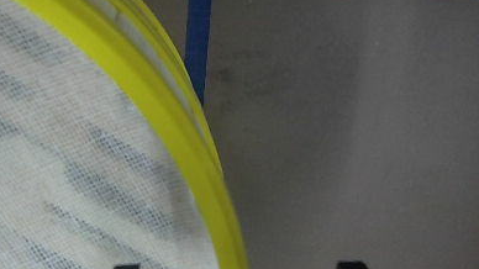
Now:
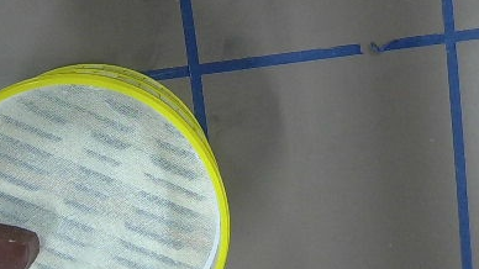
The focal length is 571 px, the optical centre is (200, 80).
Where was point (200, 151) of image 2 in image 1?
[209, 197]
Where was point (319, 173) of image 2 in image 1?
[397, 210]
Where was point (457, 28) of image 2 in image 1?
out of view
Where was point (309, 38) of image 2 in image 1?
out of view
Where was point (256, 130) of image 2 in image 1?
[300, 111]
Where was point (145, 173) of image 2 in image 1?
[48, 201]
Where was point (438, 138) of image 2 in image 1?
out of view
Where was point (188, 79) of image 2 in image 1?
out of view
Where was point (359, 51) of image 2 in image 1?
out of view
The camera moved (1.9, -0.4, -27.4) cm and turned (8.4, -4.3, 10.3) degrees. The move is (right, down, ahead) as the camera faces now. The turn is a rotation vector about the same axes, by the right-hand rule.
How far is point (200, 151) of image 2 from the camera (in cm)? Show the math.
Match in image 1: (209, 197)
Lens distortion: small
Without the rotation = (209, 197) rotated by (-8.4, 4.3, -10.3) degrees = (283, 280)
Parallax in y = 280 − 151 = 129 px
Pixels from centre = 280 − 80 = 200 px
Depth = (focal length × move down − pixels from centre × move ahead) / parallax = (571 × (-0.4) − 200 × (-27.4)) / 129 = (-228.4 − (-5480)) / 129 = 5251.6 / 129 = 40.7 cm
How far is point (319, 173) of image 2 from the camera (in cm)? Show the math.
Match in image 1: (397, 210)
Lens distortion: small
Without the rotation = (397, 210) rotated by (-8.4, 4.3, -10.3) degrees = (485, 262)
Parallax in x = 485 − 319 = 166 px
Pixels from centre = 485 − 200 = 285 px
Depth = (focal length × move right − pixels from centre × move ahead) / parallax = (571 × 1.9 − 285 × (-27.4)) / 166 = (1084.9 − (-7809)) / 166 = 8893.9 / 166 = 53.6 cm
